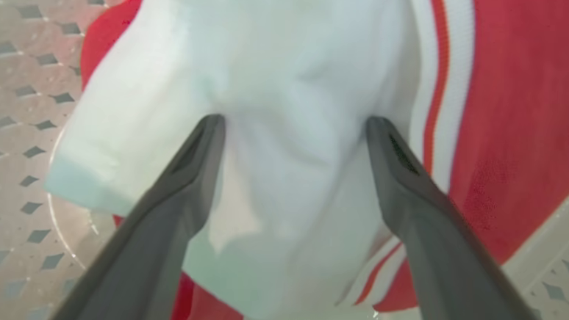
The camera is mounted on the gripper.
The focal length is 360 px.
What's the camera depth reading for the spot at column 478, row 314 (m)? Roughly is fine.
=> 0.06 m
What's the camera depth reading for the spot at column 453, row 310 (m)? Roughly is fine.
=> 0.07 m
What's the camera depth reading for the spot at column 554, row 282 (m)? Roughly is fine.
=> 0.16 m
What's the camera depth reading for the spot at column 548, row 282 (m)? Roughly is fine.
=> 0.16 m
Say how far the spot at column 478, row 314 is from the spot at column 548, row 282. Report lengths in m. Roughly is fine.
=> 0.13 m
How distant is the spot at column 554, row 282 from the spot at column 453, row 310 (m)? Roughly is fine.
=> 0.13 m
